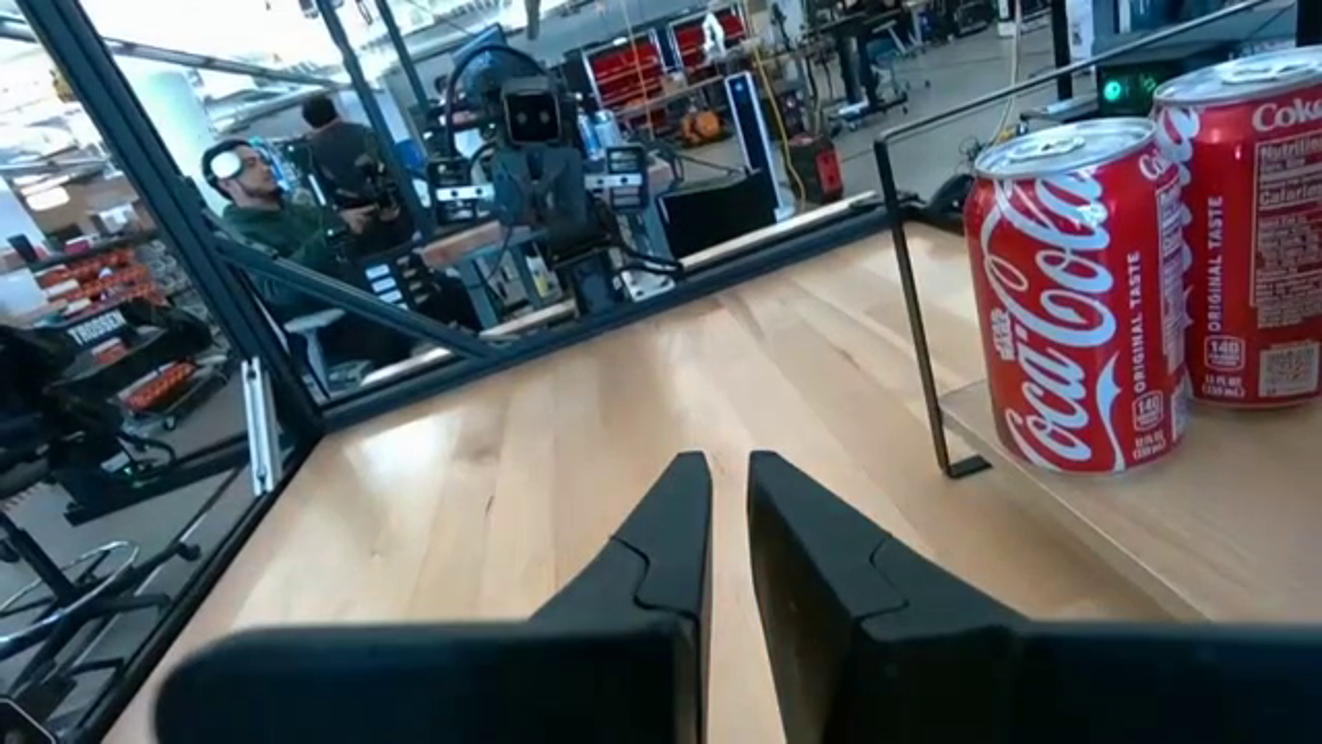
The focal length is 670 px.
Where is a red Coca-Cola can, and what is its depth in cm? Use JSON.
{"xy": [1071, 209], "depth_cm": 21.2}
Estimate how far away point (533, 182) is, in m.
0.535
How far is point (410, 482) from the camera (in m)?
0.563
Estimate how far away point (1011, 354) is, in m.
0.248
